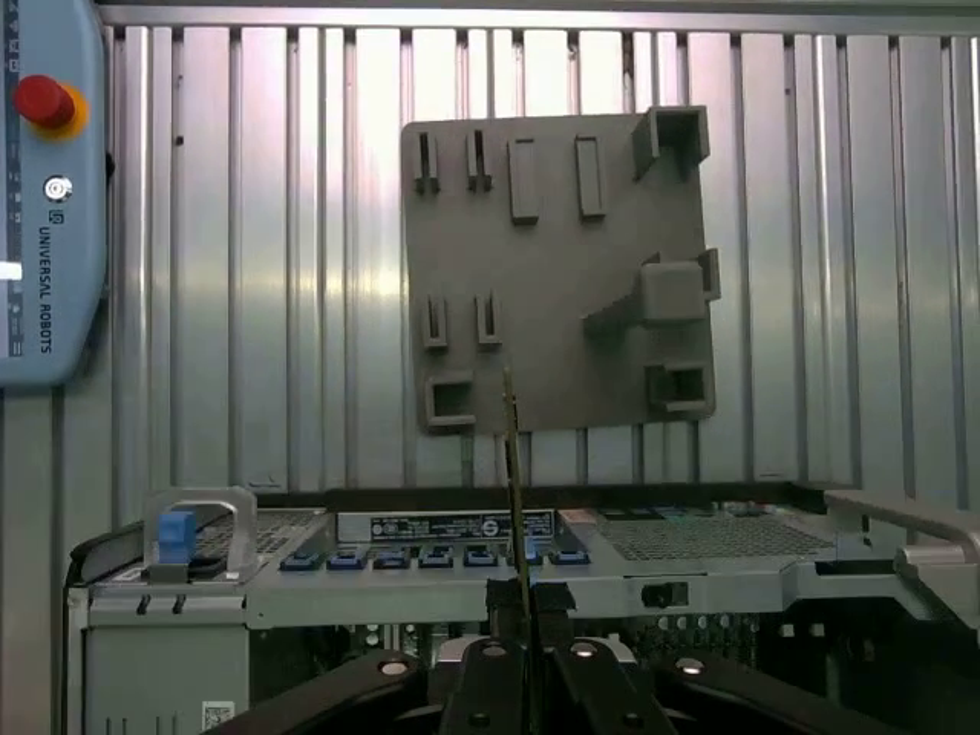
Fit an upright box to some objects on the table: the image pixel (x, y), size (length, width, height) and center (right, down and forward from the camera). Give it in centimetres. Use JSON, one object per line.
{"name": "gray plastic fixture plate", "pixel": [570, 253], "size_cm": [21.4, 20.5, 14.4], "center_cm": [5.0, -7.0, 35.4]}

